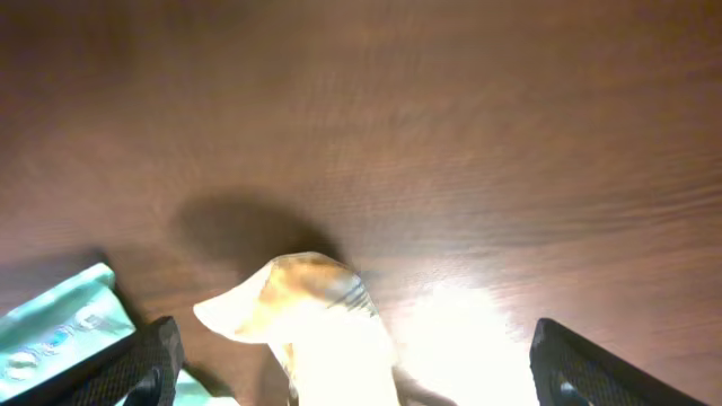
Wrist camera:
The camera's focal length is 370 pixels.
<question>If the image were flipped only top to bottom, which side of the beige pouch at (x=305, y=305) would the teal packet at (x=56, y=327) be on, left or right? Return JSON.</question>
<answer>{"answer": "left"}</answer>
<question>If this image were projected onto a thin translucent screen, which side of the beige pouch at (x=305, y=305) would the teal packet at (x=56, y=327) seem to be on, right or left, to someone standing beside the projector? Return JSON.</question>
<answer>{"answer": "left"}</answer>
